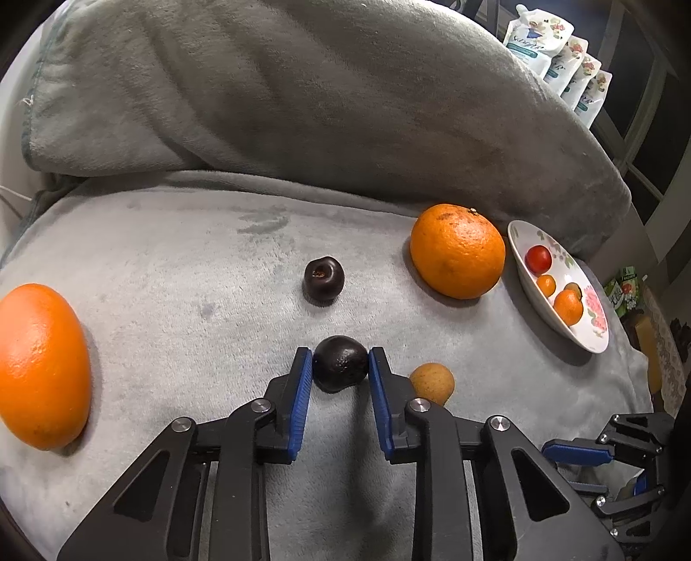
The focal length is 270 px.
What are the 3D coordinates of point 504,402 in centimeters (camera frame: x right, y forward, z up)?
(10.6, 13.6, -7.5)

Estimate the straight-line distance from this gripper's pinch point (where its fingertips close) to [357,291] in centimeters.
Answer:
4.7

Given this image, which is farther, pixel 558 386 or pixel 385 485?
pixel 558 386

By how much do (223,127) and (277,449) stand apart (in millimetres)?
205

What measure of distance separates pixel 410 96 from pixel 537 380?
0.756 ft

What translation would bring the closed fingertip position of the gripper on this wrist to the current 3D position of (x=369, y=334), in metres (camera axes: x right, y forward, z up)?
(0.017, 0.015, 0.008)

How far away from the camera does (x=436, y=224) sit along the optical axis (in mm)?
161

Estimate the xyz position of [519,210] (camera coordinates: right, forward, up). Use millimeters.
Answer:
(216, 258, 92)

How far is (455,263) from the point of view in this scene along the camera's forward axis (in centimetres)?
15.2

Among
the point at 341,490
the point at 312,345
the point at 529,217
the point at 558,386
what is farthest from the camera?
the point at 529,217

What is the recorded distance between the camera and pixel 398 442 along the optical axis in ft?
0.221

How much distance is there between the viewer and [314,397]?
0.116 m

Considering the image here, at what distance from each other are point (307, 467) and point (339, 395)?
1.53 inches

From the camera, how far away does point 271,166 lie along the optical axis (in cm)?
19.9

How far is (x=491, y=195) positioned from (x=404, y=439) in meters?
0.252

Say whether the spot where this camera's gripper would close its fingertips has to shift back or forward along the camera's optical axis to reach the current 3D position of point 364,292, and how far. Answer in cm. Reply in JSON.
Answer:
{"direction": "forward", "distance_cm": 3.3}

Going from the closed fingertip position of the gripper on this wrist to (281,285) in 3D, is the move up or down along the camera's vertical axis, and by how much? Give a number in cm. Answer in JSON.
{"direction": "up", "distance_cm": 3.6}

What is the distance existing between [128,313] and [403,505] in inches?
6.65

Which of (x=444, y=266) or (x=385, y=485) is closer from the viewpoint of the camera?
(x=385, y=485)

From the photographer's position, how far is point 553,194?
0.237 m

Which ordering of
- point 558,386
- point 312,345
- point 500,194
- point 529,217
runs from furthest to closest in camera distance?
point 529,217, point 500,194, point 558,386, point 312,345

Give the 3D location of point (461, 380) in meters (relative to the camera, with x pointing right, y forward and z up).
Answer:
(0.073, 0.140, -0.056)

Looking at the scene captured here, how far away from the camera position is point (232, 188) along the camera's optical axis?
19.6 cm

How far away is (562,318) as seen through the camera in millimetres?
194

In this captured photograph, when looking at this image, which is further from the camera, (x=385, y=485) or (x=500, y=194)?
(x=500, y=194)

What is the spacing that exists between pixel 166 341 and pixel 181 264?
0.050 meters

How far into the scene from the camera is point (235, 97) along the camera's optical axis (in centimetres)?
14.1
